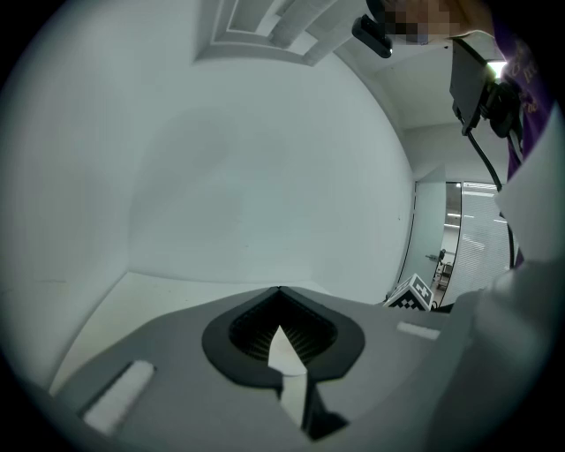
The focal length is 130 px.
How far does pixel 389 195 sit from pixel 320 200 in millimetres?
1027

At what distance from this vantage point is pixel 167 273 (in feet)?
1.126

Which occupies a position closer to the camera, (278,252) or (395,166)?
(278,252)

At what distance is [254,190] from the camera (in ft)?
1.522

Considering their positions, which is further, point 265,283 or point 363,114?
point 363,114

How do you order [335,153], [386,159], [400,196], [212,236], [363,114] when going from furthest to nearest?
1. [400,196]
2. [386,159]
3. [363,114]
4. [335,153]
5. [212,236]

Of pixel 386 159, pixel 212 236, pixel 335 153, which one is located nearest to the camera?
pixel 212 236

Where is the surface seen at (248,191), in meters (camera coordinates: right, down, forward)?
(-0.120, -0.119, 0.453)

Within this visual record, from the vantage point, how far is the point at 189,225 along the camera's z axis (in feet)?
1.217

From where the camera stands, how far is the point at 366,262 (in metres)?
0.989

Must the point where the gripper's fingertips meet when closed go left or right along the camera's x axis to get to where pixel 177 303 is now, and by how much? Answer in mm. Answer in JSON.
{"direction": "left", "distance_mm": 290}

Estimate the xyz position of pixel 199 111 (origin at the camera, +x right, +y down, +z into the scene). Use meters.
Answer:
(-0.281, -0.382, 0.323)

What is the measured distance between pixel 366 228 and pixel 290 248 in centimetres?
68.9

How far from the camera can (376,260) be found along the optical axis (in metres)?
1.105

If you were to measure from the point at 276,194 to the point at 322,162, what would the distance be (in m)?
0.306

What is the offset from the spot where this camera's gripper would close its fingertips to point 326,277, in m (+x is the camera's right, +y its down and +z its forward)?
(0.248, 0.257, 0.621)

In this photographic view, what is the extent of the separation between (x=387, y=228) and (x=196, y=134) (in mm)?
1596

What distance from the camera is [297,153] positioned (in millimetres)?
532

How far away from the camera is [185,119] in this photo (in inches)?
12.14

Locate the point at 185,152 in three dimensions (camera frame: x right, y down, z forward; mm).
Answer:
(-303, -228, 333)

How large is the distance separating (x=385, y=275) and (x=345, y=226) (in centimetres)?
125.7

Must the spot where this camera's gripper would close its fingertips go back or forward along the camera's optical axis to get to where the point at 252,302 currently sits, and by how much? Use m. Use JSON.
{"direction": "back", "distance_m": 0.029}

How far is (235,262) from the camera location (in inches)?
18.12

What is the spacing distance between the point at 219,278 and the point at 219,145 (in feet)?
1.518

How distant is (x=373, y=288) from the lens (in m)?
1.201

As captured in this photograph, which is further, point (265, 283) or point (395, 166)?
point (395, 166)

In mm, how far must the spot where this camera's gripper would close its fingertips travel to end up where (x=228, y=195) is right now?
395
